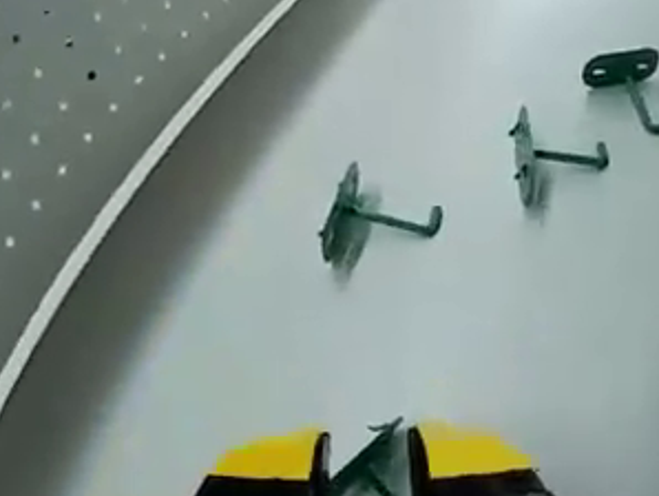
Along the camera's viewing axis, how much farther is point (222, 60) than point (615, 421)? 20.5 centimeters.
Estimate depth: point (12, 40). 18.7 centimeters.
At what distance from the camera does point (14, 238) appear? 21.6 centimeters.
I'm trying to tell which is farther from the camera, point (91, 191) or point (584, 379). Point (91, 191).
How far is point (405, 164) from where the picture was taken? 21.6 centimeters.
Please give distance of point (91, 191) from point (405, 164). 18.5 centimeters.
